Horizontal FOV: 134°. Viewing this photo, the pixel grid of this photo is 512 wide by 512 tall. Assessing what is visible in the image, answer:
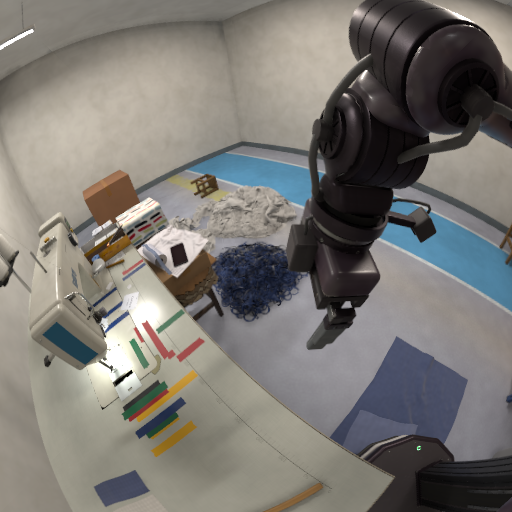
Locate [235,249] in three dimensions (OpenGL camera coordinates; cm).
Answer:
(-16.1, 5.1, -171.4)

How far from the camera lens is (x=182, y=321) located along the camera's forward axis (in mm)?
449

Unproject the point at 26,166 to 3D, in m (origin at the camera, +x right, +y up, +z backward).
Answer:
(-2.989, 1.166, -1.525)

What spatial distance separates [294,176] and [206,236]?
1475 millimetres

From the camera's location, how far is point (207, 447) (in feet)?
0.840

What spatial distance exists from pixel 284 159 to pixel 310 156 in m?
3.396

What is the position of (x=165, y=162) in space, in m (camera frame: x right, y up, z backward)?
(-1.478, 1.527, -3.138)

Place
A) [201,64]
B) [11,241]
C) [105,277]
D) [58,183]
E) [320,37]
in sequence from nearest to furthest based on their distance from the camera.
[105,277], [11,241], [320,37], [58,183], [201,64]

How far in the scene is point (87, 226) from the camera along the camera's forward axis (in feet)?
8.512

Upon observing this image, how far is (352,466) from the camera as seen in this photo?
20.2 centimetres

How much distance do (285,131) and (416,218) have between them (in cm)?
364.6

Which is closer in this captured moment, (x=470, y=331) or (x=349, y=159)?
(x=349, y=159)

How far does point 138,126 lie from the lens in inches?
99.16

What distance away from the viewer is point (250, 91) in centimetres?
307.3

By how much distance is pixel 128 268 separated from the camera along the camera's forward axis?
0.603 metres

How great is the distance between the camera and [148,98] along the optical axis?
7.817ft

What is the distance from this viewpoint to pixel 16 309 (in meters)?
0.760

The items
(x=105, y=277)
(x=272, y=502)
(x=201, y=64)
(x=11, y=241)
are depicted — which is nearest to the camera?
(x=272, y=502)

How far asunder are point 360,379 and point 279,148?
3606 mm

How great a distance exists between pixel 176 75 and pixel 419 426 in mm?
4610

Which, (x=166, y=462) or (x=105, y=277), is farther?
(x=105, y=277)

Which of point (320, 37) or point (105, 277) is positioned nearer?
point (105, 277)

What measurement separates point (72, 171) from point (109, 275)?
9.296 feet
